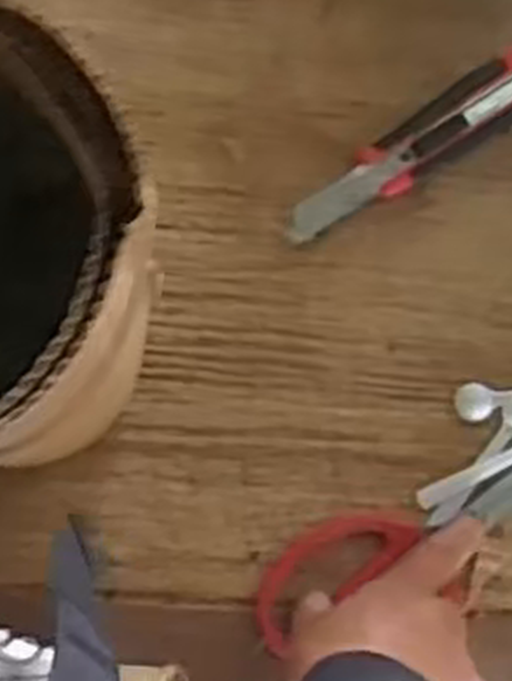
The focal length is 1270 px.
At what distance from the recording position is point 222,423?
27.26 inches

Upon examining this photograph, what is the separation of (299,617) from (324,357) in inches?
5.43

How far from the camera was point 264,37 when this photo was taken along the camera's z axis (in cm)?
70.1

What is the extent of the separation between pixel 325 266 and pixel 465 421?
0.375ft

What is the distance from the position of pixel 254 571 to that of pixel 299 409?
93 mm

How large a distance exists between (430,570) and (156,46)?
1.035ft

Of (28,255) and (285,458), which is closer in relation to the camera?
(28,255)

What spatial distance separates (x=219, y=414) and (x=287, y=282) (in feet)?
0.267

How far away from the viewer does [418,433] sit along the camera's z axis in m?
0.702

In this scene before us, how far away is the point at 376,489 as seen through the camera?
0.701 m

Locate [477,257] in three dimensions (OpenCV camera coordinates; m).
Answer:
(0.122, -0.046, 0.706)

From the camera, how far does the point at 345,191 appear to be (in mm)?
693

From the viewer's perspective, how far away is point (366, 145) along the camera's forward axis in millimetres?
701

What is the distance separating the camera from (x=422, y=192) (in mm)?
702

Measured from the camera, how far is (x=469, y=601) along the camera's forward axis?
0.703 meters

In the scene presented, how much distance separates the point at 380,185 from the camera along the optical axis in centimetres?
69.5

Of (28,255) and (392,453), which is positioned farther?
(392,453)

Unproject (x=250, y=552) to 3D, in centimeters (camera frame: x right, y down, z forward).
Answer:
(-0.3, 11.6, 70.3)

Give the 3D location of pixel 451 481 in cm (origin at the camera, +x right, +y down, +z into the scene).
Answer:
(10.6, 7.6, 70.0)

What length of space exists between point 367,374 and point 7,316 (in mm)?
302

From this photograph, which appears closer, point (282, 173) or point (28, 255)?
point (28, 255)
